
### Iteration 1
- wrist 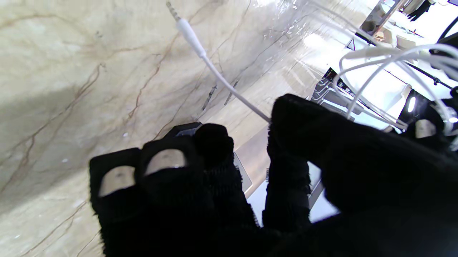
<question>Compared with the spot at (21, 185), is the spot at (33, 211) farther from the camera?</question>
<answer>yes</answer>
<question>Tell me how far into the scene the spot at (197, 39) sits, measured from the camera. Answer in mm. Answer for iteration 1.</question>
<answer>174 mm</answer>
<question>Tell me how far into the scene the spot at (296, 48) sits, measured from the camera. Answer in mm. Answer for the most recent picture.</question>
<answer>389 mm</answer>

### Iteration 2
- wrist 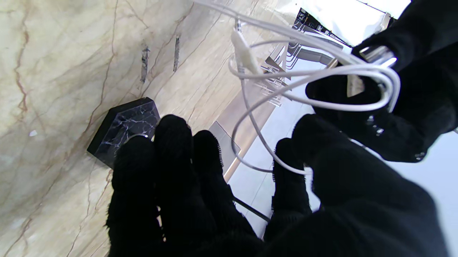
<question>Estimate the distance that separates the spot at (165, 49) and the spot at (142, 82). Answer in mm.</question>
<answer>47 mm</answer>
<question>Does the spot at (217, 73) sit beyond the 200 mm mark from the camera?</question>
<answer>yes</answer>
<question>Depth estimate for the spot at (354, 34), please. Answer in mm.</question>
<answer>3754 mm</answer>

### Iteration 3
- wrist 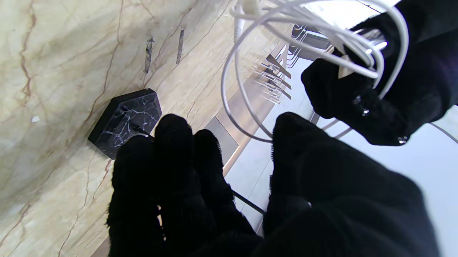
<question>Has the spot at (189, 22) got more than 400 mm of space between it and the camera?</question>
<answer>no</answer>
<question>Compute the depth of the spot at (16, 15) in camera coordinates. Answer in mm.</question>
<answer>105 mm</answer>
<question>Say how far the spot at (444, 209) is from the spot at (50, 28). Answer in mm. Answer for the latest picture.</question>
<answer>1109 mm</answer>
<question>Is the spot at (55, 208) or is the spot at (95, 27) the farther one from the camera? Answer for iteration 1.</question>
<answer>the spot at (55, 208)</answer>
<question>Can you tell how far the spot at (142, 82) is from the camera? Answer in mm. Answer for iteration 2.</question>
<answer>223 mm</answer>
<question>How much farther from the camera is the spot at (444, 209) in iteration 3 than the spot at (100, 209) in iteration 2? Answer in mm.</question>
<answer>396 mm</answer>
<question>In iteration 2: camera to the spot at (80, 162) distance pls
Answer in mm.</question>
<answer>205 mm</answer>
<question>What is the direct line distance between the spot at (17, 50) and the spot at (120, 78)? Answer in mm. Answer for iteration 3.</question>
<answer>84 mm</answer>
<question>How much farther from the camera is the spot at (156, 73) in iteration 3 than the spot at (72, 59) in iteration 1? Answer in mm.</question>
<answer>128 mm</answer>
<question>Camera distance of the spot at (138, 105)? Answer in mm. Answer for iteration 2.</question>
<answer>223 mm</answer>
